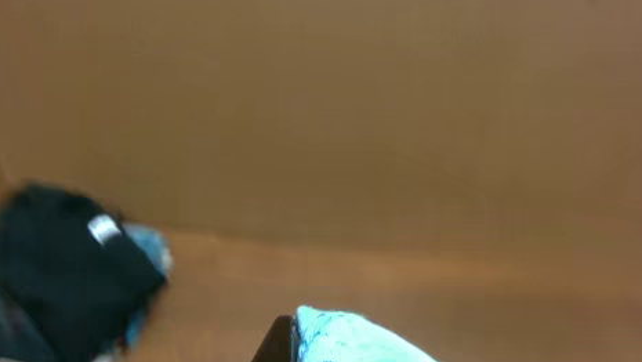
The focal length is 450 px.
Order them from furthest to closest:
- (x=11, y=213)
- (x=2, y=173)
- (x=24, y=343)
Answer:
(x=2, y=173) > (x=11, y=213) > (x=24, y=343)

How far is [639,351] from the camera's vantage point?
2.677 ft

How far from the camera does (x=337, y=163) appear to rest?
0.77 meters

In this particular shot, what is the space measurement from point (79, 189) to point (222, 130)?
30.4 centimetres

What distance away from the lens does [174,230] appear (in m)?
0.86

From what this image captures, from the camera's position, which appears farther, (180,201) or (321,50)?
(180,201)

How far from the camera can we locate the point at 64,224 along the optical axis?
64.4cm

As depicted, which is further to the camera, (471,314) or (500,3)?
(471,314)

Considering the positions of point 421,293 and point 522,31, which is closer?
point 522,31

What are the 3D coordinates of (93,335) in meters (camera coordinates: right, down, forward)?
(-0.295, 0.200, 0.570)

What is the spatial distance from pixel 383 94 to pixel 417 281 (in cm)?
37.6

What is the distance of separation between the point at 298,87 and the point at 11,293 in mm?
481

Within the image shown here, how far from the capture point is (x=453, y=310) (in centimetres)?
81.8

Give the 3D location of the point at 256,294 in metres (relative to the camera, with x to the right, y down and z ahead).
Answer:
(-0.113, 0.197, 0.772)

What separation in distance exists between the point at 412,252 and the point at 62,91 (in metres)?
0.69

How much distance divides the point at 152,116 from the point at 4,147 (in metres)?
0.27

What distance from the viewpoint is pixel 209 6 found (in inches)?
23.54

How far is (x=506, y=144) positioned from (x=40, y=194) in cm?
74.0

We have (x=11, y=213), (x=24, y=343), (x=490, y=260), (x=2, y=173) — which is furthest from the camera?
(x=490, y=260)

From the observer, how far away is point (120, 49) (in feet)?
2.08

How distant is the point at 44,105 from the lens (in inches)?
27.04

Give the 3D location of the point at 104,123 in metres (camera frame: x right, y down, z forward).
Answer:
(-0.349, -0.092, 0.710)

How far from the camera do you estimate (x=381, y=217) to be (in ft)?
2.81
